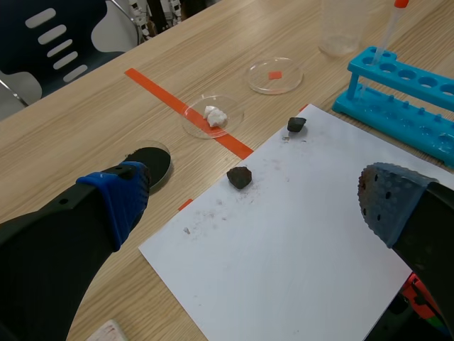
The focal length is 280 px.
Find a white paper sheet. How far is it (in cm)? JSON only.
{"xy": [298, 242], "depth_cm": 28.0}
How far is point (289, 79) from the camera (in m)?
0.439
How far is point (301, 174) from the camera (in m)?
0.329
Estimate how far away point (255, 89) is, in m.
0.435
